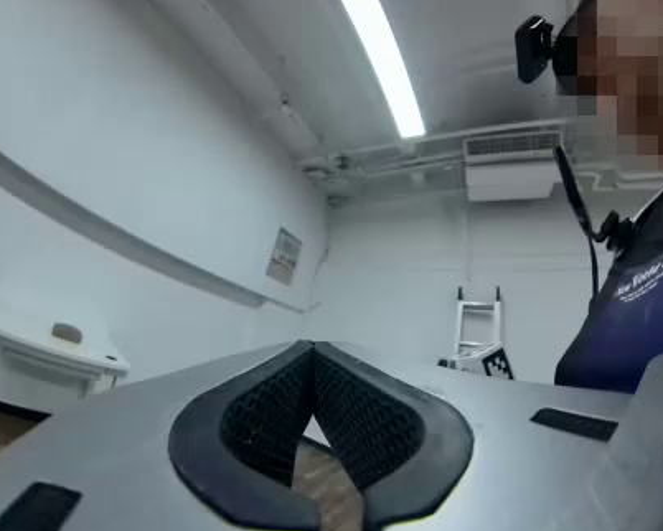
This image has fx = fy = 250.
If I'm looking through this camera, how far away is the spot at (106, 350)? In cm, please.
116.9 centimeters
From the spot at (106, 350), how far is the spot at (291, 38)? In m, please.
2.829 meters
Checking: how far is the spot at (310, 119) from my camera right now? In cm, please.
250.5 centimeters
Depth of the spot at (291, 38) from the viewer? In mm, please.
1666 millimeters
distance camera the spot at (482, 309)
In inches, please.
96.9 inches
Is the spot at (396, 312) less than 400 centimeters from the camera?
yep
